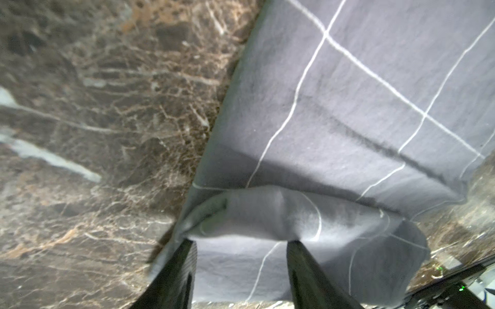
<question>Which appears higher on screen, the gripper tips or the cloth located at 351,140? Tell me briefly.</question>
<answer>In the photo, the cloth located at 351,140 appears higher than the gripper tips.</answer>
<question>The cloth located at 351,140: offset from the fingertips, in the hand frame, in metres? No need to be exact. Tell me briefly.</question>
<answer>0.06 meters right, 0.05 meters up and 0.03 meters forward in the gripper frame.</answer>
